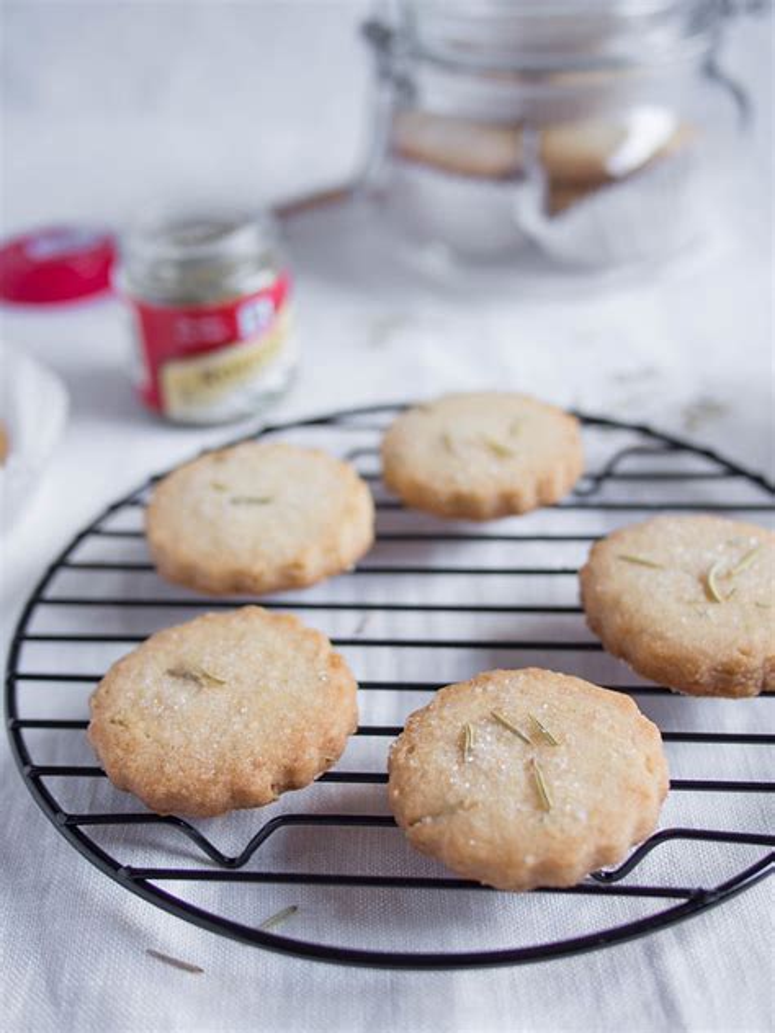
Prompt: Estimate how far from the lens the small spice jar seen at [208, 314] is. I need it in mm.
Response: approx. 538 mm

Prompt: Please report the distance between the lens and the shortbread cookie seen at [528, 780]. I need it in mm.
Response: approx. 383 mm

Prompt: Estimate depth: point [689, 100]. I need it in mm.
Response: approx. 604 mm

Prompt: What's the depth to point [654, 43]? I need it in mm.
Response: approx. 584 mm

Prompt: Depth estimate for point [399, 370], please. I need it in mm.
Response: approx. 595 mm

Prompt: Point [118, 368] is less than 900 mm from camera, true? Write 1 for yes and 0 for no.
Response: 1

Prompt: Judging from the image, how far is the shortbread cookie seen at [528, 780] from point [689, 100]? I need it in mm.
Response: approx. 312 mm

